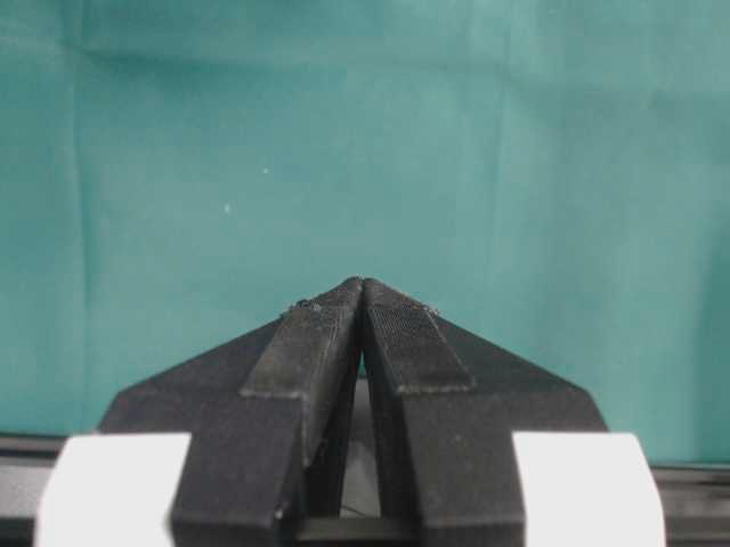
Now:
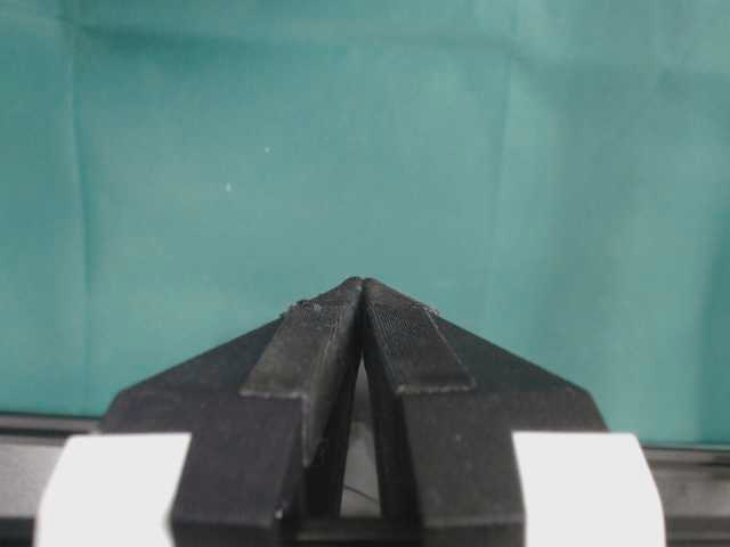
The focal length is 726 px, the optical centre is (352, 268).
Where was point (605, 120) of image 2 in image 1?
[597, 140]
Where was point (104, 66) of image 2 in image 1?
[105, 89]
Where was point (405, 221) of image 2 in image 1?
[401, 240]
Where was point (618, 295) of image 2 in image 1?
[613, 314]
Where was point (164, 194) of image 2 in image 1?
[164, 214]
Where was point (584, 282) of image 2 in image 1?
[579, 300]
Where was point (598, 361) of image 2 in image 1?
[594, 380]
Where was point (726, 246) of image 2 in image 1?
[719, 265]
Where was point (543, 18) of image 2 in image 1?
[535, 42]
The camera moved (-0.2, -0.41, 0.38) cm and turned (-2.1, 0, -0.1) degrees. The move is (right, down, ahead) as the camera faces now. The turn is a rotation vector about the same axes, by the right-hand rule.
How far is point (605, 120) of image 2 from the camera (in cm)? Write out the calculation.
Match in image 1: (597, 140)
Lens distortion: small
With the camera's turn undone = (597, 140) rotated by (2.1, 0, 0.1) degrees = (599, 113)
Shift in y = 113 - 120 = -7 px, too small to triangulate
Depth by eye ≈ 39.0 cm
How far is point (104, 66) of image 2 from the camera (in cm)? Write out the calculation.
Match in image 1: (105, 89)
Lens distortion: small
With the camera's turn undone = (105, 89) rotated by (2.1, 0, 0.1) degrees = (103, 60)
Shift in y = 60 - 66 = -6 px, too small to triangulate
Depth by eye ≈ 37.7 cm
